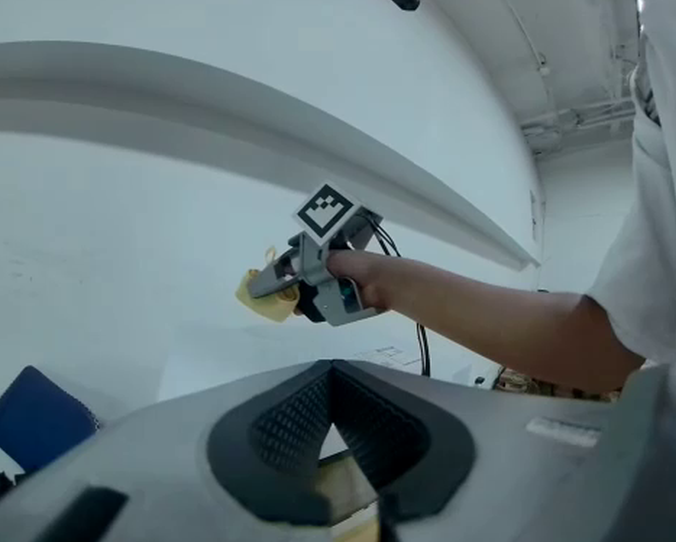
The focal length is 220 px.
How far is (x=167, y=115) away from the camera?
380mm

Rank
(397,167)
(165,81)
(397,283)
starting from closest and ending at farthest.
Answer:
(397,283), (165,81), (397,167)

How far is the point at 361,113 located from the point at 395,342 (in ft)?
2.671

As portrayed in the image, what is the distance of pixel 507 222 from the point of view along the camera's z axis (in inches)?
47.24

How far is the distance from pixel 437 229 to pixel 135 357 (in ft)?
3.994

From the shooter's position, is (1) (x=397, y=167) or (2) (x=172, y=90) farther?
(1) (x=397, y=167)

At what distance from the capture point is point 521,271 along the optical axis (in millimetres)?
2087

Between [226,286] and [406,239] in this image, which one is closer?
[226,286]

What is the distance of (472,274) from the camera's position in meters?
1.250

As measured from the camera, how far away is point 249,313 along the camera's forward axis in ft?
1.763

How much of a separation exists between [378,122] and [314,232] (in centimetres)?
50.8

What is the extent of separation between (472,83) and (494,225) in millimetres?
901

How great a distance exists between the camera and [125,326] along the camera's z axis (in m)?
0.365

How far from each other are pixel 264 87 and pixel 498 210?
131.4 cm

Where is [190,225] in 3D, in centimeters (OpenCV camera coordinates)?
(-35.1, -10.6, 44.7)

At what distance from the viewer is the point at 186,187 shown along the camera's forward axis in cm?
43.4

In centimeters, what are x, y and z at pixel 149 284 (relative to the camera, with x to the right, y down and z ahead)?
(-42.7, 3.7, 39.8)

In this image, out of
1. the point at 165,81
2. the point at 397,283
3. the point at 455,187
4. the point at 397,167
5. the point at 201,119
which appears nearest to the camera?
the point at 397,283

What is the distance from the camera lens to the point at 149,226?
1.289 feet

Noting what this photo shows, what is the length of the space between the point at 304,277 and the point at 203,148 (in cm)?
48.7

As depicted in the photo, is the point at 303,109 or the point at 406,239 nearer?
the point at 303,109

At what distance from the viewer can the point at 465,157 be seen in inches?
32.98

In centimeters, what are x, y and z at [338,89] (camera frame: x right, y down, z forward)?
(0.6, -46.8, 45.8)
